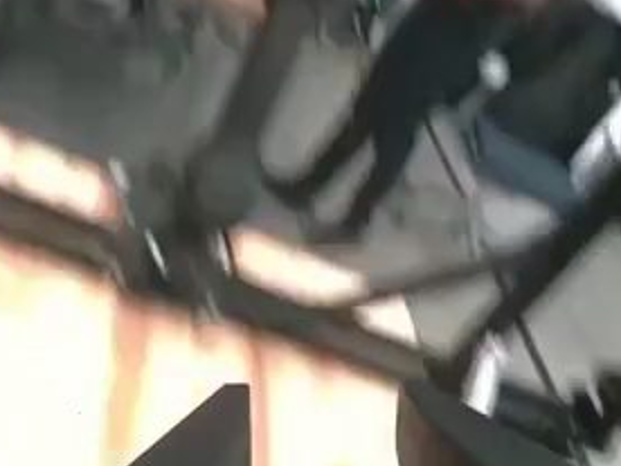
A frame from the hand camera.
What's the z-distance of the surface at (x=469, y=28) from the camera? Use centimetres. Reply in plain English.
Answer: The distance between the lens and the surface at (x=469, y=28) is 252.2 centimetres.
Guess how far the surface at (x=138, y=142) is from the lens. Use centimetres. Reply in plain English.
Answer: The distance between the lens and the surface at (x=138, y=142) is 253.9 centimetres.
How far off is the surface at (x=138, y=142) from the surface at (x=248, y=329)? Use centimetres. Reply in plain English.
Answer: distance from the surface at (x=248, y=329) to the surface at (x=138, y=142) is roughly 187.0 centimetres
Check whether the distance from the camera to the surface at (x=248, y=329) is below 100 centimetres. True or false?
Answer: True
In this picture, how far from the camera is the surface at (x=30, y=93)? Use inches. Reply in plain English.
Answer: In this image, the depth of the surface at (x=30, y=93) is roughly 94.7 inches.
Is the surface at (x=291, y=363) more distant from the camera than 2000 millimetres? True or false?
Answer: False
